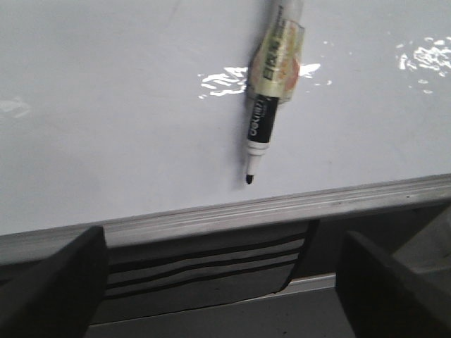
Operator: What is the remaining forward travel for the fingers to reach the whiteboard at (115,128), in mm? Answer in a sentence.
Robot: Looking down the gripper's axis, the fingertips are behind the whiteboard at (115,128) by 108 mm.
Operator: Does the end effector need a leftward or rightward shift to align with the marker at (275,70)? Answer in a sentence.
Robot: To grasp the marker at (275,70), the jaws have to slide right.
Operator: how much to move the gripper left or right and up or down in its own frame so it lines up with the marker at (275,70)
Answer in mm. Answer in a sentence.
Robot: Move the gripper 29 mm to the right and 48 mm up.
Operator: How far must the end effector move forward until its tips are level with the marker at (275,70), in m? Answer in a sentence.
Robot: Counting only the direction the gripper points, the marker at (275,70) is ahead of the jaw tips by 0.098 m.
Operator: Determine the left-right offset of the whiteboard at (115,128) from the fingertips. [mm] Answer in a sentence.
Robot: Measured left/right from the fingertips, the whiteboard at (115,128) sits 66 mm to the left.
